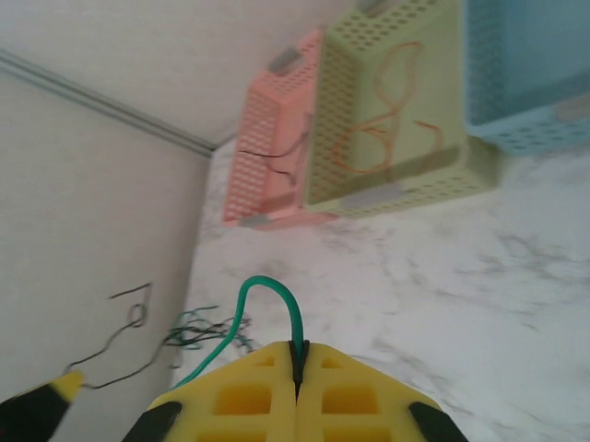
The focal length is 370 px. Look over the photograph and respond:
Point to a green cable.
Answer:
(270, 282)

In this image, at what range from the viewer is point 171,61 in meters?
0.686

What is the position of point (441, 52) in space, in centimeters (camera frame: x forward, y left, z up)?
(45.3, -18.3, 21.5)

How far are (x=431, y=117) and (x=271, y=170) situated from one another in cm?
32.7

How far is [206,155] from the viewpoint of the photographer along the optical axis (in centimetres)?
100.5

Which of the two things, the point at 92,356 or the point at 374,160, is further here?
the point at 92,356

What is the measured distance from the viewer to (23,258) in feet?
2.312

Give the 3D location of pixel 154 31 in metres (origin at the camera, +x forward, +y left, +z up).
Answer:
(0.616, 0.240, 0.329)

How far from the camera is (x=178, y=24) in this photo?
595mm

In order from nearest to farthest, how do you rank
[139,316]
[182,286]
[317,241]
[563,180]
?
[563,180]
[317,241]
[139,316]
[182,286]

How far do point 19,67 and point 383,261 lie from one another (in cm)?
81.8

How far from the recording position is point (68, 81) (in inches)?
30.87

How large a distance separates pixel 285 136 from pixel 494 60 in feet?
1.288

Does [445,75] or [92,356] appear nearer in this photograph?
[445,75]

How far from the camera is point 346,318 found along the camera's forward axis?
1.522ft

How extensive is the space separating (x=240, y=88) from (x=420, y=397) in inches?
30.02

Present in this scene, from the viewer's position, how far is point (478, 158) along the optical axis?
325 millimetres

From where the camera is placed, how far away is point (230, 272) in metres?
0.721
